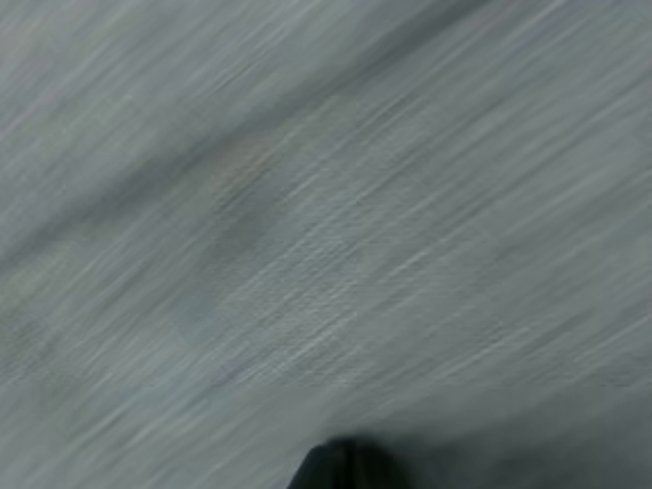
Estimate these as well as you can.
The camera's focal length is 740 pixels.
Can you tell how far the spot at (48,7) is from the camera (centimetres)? Around 9.4 centimetres.
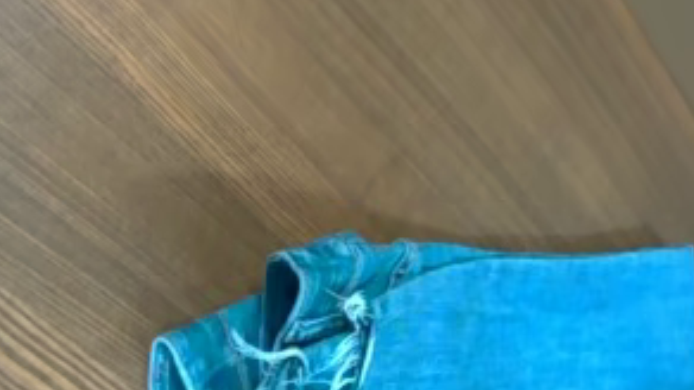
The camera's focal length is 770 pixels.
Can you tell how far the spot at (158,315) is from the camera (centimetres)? Around 39.1 centimetres.
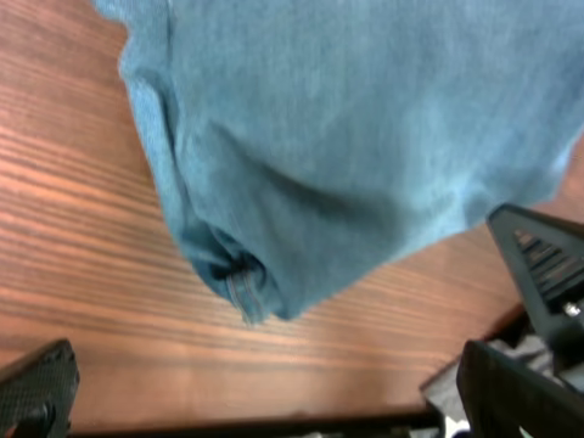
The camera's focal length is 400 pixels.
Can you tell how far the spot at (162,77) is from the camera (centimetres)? Around 16.9 centimetres.
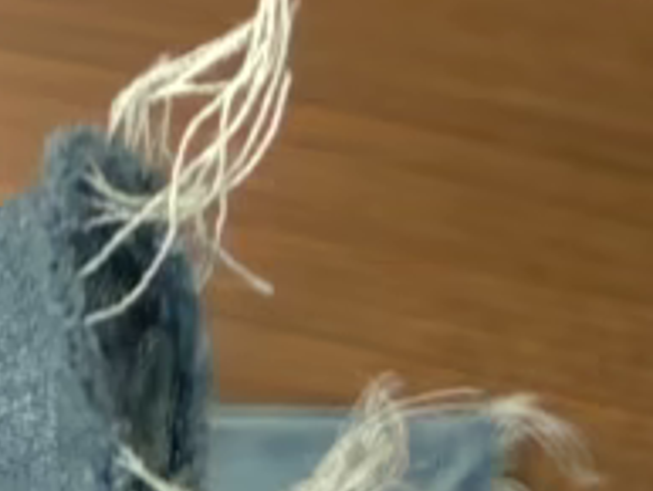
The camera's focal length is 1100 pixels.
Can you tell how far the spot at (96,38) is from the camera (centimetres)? Around 33.0 centimetres.
